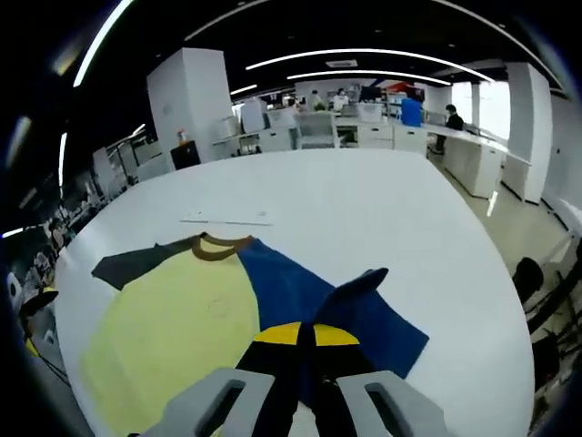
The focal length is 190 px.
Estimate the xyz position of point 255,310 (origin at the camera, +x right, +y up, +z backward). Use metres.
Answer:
(-0.051, -0.090, -0.206)

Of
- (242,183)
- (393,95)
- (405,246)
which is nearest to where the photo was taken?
(405,246)

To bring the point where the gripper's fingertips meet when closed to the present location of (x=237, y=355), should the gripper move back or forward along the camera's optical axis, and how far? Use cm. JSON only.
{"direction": "forward", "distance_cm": 3.4}

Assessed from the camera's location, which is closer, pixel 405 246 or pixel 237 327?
pixel 237 327

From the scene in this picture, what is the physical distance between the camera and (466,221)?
11.28 inches

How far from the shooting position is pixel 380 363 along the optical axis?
5.21 inches

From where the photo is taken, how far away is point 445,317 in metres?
0.164

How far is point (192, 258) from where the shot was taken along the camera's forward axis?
12.11 inches

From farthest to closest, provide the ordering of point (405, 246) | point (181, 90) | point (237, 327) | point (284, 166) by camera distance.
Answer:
point (181, 90) → point (284, 166) → point (405, 246) → point (237, 327)

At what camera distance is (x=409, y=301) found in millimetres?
196

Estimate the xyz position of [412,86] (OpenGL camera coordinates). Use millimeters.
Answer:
(2950, 3876, -3324)

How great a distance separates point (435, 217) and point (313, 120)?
2.008 m

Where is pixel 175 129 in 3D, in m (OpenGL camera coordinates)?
(-1.995, 1.660, -2.295)

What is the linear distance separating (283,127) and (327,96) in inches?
151.22

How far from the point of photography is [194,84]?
197.7cm

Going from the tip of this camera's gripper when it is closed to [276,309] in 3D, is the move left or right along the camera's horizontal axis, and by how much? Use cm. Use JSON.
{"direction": "left", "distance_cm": 3.8}

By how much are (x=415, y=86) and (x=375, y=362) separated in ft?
18.876

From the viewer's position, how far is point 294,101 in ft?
14.434

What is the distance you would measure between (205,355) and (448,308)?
29.0 cm

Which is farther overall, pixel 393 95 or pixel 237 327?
pixel 393 95

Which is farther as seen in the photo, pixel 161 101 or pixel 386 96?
pixel 386 96

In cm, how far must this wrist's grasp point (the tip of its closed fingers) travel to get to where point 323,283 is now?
10.8

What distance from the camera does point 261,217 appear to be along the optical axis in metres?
0.399

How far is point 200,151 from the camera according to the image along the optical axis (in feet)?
7.900

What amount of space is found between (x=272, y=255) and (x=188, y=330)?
6.44 inches

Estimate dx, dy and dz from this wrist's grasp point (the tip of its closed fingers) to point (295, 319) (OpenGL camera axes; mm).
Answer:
(-17, -36, -64)

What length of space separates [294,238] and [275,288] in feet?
0.374
